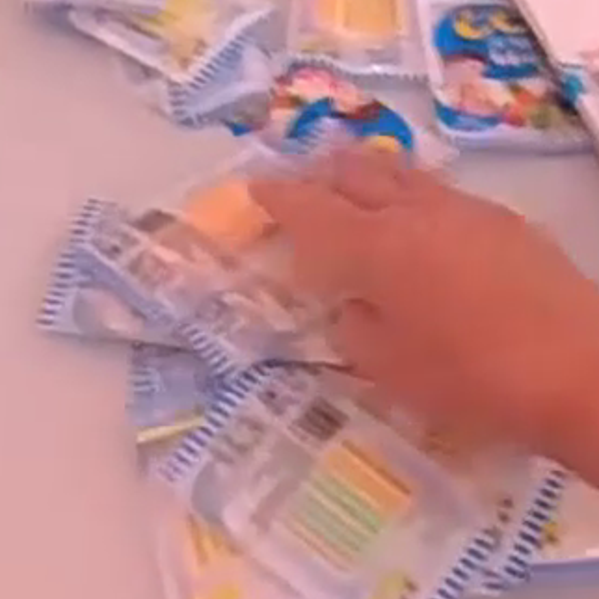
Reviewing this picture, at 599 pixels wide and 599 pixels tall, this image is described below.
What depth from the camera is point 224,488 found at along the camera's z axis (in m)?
0.43

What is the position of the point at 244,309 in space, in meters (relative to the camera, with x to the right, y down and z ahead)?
(-0.020, 0.004, 0.465)

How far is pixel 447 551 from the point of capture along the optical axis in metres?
0.42

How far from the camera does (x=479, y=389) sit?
38.6 centimetres

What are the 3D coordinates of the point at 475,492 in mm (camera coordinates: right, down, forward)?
(59, 65, 439)

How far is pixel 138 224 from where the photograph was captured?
0.50 meters

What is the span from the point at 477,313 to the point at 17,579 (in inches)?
12.73

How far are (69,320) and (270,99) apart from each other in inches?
5.60

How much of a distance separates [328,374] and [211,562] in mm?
79

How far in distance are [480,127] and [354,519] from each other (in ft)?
0.67

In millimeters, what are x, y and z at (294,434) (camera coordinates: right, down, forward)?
(-2, 46, 440)

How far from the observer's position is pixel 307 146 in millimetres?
543

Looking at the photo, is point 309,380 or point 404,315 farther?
point 309,380

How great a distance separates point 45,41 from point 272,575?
1.102 feet

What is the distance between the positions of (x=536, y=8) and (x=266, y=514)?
28.0 centimetres

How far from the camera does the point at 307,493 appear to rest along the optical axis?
0.43m

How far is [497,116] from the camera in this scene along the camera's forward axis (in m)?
0.56

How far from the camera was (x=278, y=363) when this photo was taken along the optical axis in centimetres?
45.9

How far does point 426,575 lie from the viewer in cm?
41.7
